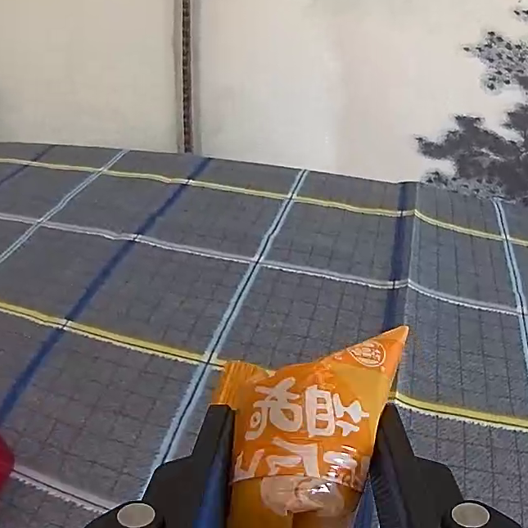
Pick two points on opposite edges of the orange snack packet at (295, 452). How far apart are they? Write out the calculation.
Actual size: about 3.0 cm
Opposite edges: (234, 435), (366, 473)
Size in pixels = sqrt((366 - 234)^2 + (473 - 435)^2) = 137 px
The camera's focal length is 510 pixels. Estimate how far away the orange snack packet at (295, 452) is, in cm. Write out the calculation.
Distance = focal length * actual size / size in pixels = 510 * 3.0 / 137 = 11.2 cm
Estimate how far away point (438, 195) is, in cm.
49.6
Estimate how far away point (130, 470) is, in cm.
23.7
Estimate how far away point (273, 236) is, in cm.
41.5
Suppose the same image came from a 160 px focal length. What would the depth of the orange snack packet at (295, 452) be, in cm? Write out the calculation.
Distance = focal length * actual size / size in pixels = 160 * 3.0 / 137 = 3.5 cm
